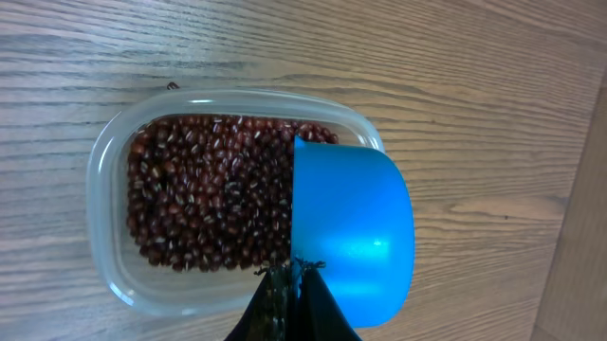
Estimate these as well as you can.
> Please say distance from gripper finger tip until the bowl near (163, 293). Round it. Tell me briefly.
About 10cm straight-line.
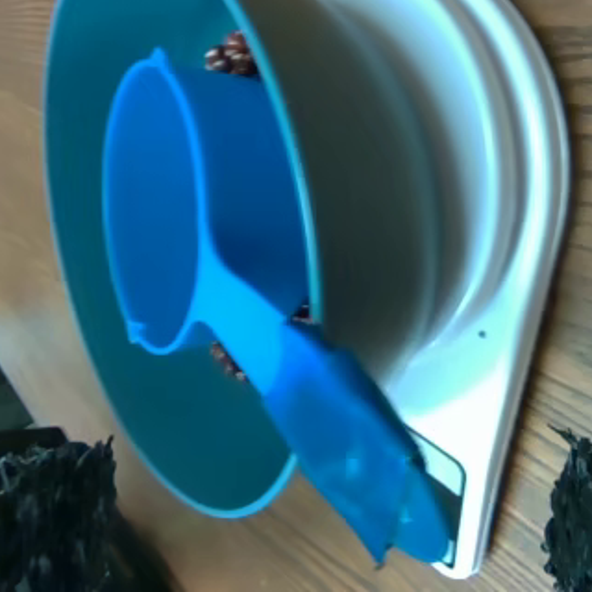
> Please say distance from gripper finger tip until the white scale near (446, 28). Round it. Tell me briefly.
About 12cm straight-line.
